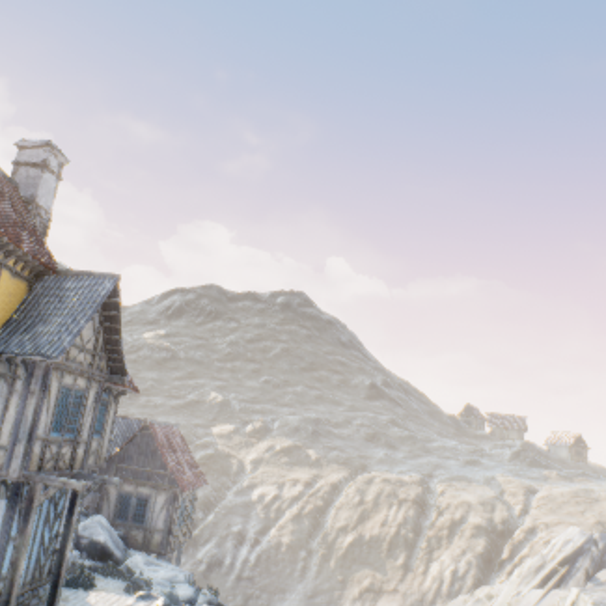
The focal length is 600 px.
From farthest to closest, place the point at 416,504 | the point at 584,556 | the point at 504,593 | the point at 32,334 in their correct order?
the point at 416,504 → the point at 504,593 → the point at 584,556 → the point at 32,334

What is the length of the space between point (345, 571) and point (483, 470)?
3597cm

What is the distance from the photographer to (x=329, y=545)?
58649mm

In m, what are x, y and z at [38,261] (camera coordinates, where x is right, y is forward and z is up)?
(-7.99, 17.11, 1.26)

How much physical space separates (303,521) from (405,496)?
39.7 ft

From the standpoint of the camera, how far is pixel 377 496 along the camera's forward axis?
66892mm

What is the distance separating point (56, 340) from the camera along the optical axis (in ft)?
52.0

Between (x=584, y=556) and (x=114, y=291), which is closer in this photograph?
(x=114, y=291)

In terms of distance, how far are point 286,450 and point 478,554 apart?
28565 millimetres

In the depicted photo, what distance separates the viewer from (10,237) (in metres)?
15.4

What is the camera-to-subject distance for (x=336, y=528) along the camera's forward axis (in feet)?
201

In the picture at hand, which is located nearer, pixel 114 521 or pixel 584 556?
pixel 114 521

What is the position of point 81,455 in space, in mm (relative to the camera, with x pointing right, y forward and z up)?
(-6989, 18553, -4677)

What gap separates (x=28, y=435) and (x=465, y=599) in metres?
45.1

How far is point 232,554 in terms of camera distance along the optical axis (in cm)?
5535

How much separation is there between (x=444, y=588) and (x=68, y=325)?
46.4 metres

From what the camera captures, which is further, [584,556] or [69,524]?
[584,556]

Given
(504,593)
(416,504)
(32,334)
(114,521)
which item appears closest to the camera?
(32,334)

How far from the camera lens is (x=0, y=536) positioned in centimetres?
1523

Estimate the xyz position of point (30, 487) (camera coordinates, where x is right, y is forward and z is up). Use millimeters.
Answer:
(-7168, 15503, -4749)

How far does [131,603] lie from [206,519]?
141 feet

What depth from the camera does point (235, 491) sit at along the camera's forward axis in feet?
216

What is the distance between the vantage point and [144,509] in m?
30.4
